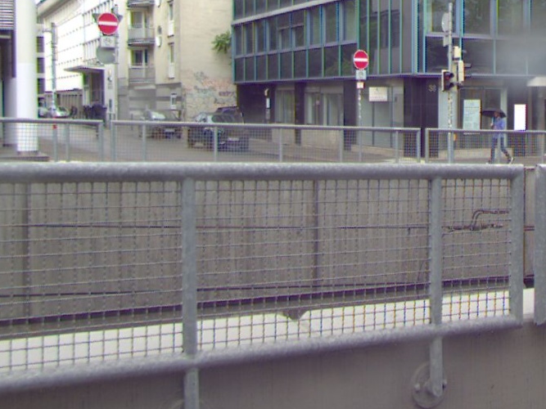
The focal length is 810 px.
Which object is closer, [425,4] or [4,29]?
[4,29]

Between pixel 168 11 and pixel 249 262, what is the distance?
153 feet

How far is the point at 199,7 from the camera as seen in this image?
5363cm

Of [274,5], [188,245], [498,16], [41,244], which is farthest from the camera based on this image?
[274,5]

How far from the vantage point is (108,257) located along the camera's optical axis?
10.9 meters

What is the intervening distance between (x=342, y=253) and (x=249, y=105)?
1249 inches

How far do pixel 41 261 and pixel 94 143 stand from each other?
60.9 inches

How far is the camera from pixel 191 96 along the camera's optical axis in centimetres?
5423

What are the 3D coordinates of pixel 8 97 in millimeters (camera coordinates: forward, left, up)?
(25412, 7913, 3155)

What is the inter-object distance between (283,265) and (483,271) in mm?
3780

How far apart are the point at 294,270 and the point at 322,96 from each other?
23.5 metres

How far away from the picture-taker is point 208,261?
449 inches

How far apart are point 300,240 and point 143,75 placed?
162 feet

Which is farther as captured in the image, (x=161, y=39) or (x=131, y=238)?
(x=161, y=39)

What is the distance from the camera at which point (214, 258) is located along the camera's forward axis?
1138cm

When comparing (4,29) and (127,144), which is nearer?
(127,144)

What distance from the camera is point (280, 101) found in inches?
1519

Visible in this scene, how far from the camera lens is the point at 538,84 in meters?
29.7

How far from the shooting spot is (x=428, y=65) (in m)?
26.9

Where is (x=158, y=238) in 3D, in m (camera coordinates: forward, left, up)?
(11.03, 1.48, -0.42)

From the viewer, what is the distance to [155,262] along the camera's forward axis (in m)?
11.1

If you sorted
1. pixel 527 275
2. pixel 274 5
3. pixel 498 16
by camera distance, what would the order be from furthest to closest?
pixel 274 5, pixel 498 16, pixel 527 275

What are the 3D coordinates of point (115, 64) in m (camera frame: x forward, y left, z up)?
(72.93, 13.74, 11.98)
